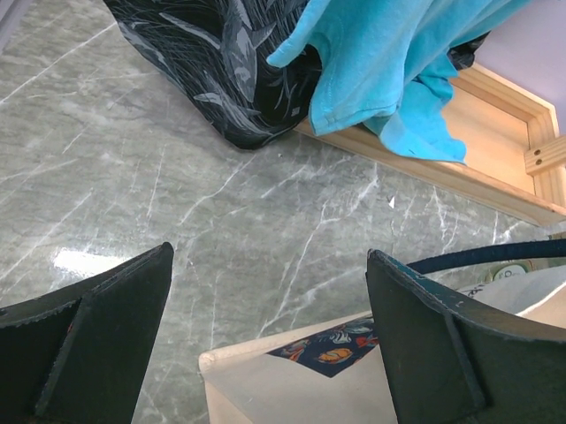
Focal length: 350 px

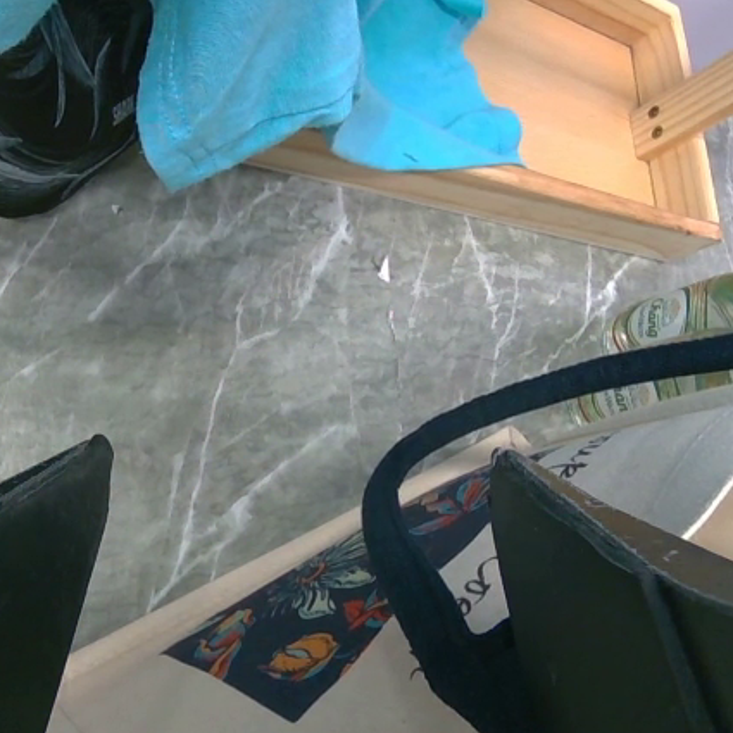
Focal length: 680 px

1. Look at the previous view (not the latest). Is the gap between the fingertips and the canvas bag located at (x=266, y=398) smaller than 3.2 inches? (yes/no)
No.
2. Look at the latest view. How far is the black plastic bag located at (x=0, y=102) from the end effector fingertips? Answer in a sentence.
The black plastic bag located at (x=0, y=102) is 6.4 inches away.
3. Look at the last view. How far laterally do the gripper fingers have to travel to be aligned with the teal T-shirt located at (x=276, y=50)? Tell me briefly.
0.3 inches to the left or so.
